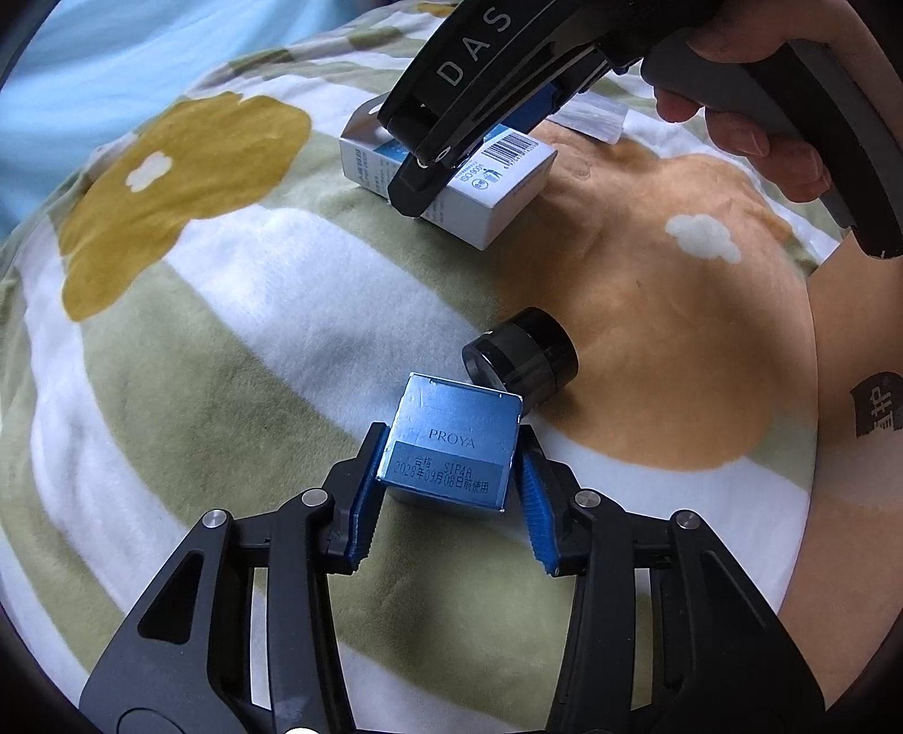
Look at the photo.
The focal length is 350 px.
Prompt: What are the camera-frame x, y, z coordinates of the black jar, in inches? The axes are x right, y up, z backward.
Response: 1.0, -0.1, -4.6

